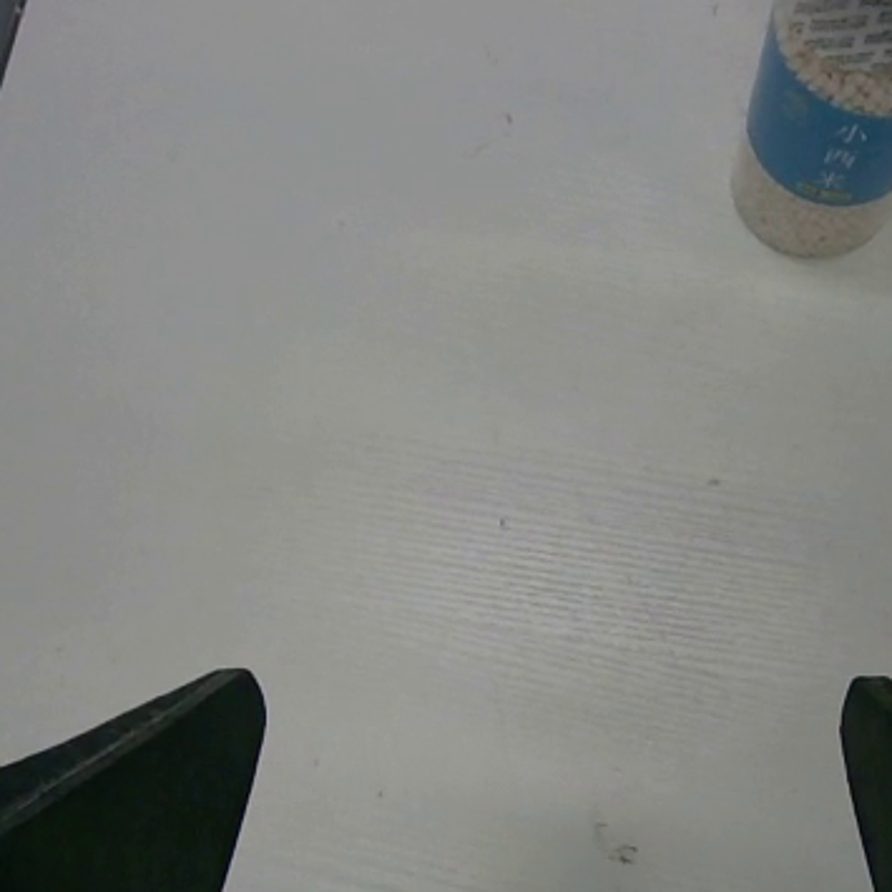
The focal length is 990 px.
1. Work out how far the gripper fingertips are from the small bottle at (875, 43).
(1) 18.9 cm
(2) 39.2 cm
1
